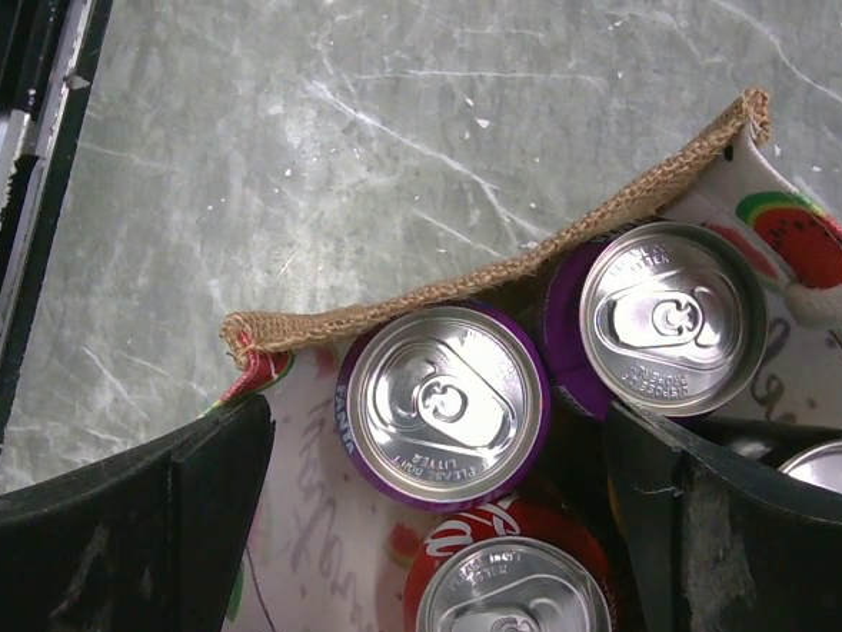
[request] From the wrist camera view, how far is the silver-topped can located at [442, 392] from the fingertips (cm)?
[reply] Around 0.7 cm.
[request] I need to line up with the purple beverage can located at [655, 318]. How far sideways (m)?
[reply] Right by 0.057 m.
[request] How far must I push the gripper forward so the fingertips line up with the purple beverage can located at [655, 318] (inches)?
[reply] Around 0.8 in.
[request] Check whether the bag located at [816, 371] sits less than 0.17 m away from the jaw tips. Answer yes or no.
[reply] Yes.
